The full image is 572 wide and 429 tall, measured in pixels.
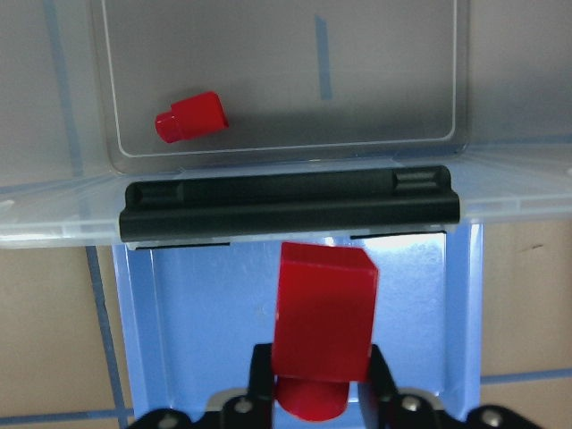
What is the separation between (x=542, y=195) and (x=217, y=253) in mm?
273

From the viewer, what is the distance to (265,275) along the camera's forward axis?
39.9 centimetres

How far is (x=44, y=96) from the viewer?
370 millimetres

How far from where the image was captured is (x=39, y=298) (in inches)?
15.91

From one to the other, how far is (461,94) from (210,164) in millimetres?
235

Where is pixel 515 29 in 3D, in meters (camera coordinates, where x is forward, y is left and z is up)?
(0.339, -0.186, 0.152)

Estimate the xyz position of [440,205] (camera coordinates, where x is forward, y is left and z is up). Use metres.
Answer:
(0.216, -0.079, 0.005)

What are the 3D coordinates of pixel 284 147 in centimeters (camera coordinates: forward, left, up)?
(37.7, 0.5, 6.1)

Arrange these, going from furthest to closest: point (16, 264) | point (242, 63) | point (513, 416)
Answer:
point (16, 264), point (242, 63), point (513, 416)

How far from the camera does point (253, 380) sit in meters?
0.128

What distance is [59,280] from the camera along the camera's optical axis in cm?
40.1

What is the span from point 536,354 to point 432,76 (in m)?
0.295

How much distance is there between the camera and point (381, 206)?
0.217 metres

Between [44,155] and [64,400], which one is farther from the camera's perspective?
[64,400]

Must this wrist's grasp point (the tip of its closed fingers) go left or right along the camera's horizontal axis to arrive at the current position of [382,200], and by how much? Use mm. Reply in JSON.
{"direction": "right", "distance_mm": 37}

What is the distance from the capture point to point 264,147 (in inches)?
14.85

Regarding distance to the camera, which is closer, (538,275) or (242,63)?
(242,63)

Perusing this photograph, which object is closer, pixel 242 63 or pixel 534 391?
pixel 242 63

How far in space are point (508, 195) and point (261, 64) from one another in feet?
0.776

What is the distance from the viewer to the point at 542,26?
0.329 metres

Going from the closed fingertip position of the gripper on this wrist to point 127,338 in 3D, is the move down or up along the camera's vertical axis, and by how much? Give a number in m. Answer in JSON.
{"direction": "down", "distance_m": 0.058}

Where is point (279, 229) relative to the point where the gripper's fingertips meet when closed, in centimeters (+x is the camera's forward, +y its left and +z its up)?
(5.8, 1.7, 5.0)

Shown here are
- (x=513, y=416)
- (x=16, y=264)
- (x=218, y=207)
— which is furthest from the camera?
(x=16, y=264)

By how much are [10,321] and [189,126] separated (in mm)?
272

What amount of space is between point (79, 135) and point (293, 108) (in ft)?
0.642

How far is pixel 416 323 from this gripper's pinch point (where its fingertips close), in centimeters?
27.7

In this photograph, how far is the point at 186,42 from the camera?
36.3 centimetres
